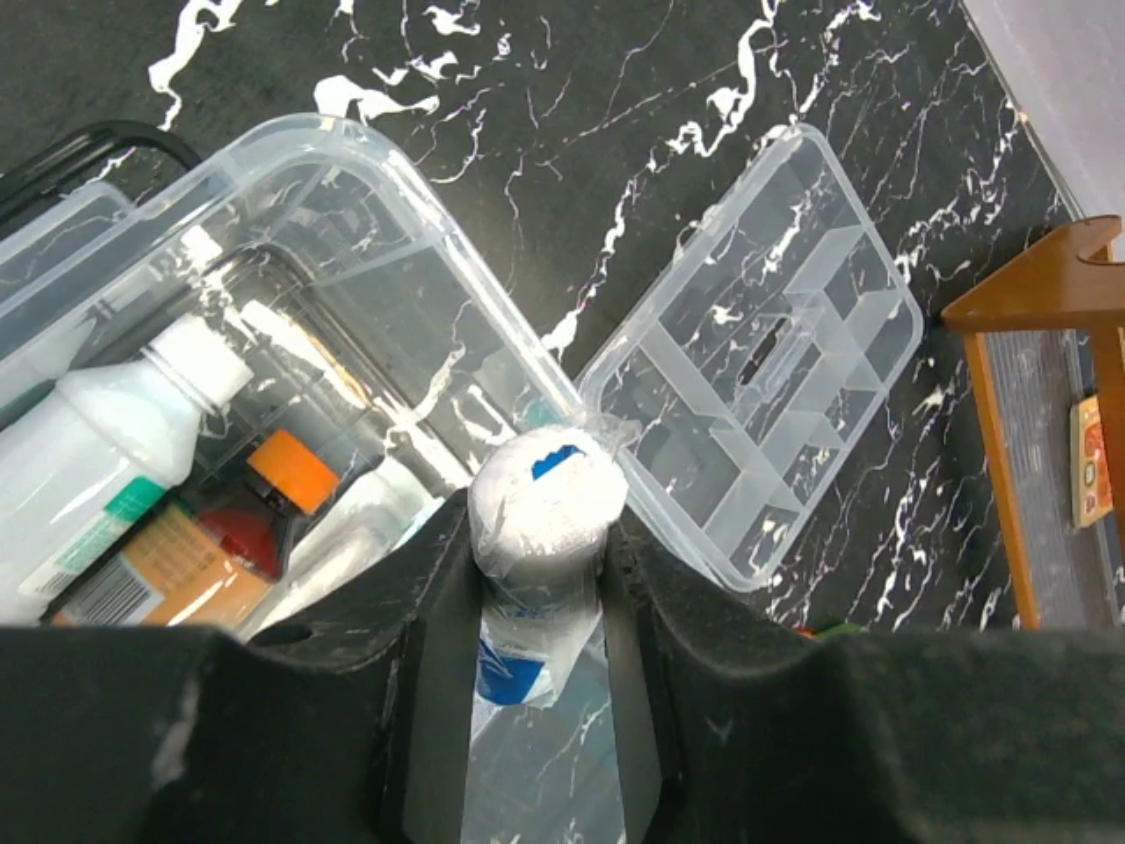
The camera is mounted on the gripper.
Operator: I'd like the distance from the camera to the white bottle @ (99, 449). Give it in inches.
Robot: 7.7
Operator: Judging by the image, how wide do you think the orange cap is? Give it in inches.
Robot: 0.6
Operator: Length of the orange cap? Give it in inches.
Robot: 1.1
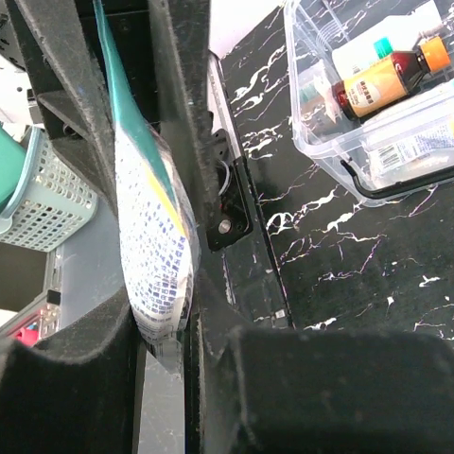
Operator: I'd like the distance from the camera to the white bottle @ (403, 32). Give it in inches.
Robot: 14.5
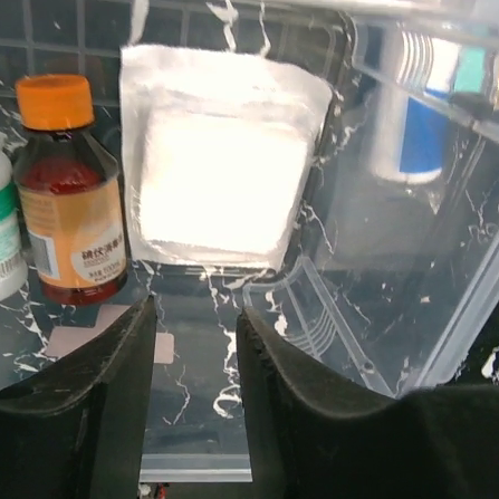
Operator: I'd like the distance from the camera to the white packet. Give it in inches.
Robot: 8.2
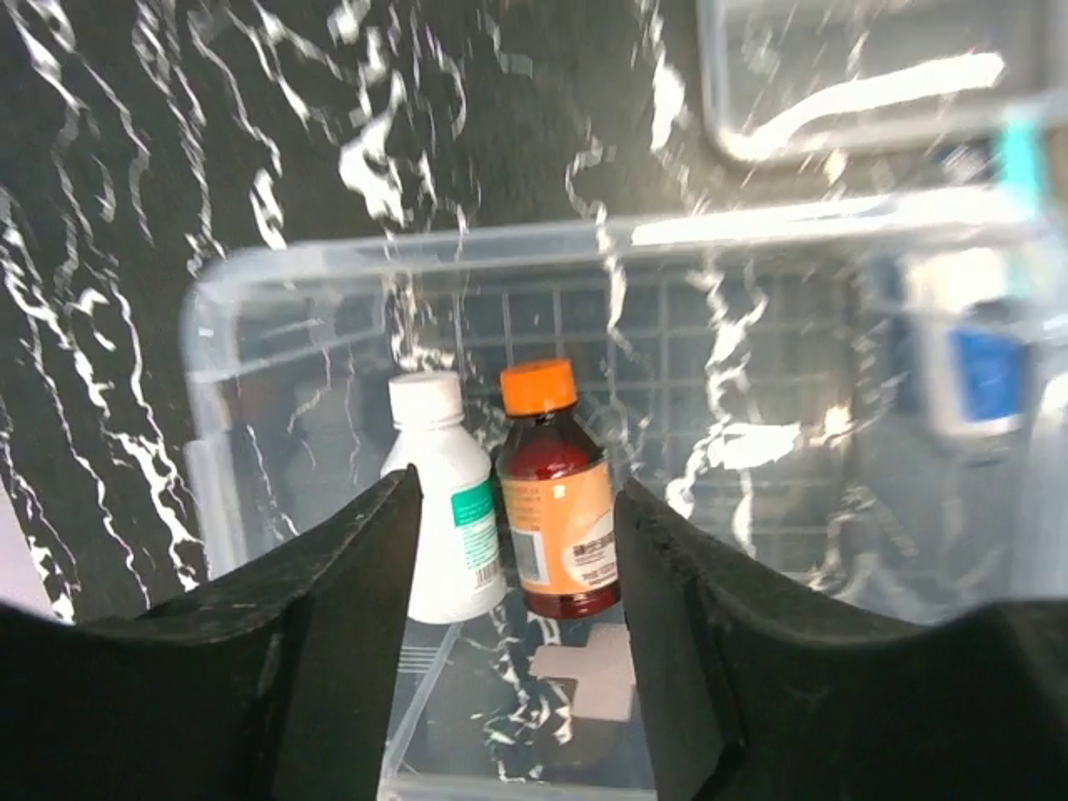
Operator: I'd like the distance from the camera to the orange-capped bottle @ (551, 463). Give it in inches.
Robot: 9.8
